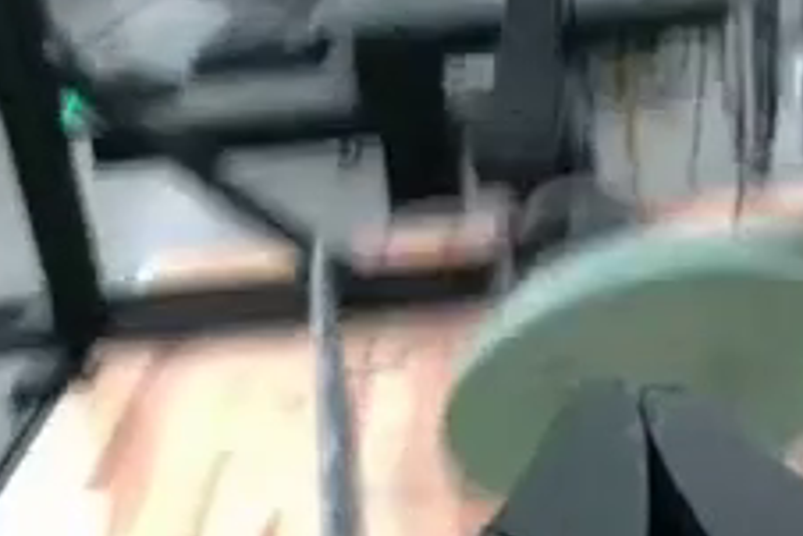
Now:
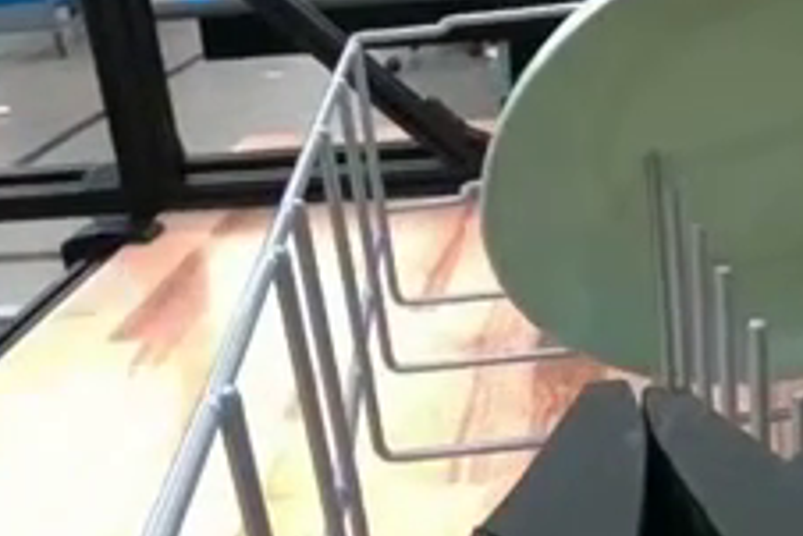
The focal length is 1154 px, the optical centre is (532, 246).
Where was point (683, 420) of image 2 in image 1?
on the gripper
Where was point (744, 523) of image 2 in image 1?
on the gripper
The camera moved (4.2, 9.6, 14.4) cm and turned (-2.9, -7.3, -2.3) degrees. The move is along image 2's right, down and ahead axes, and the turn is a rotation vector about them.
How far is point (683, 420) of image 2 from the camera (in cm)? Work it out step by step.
Match in image 1: it moves with the camera, so can't triangulate
Estimated depth ~ 9.6 cm
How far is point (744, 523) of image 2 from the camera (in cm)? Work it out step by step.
Match in image 1: it moves with the camera, so can't triangulate
Estimated depth ~ 7.6 cm
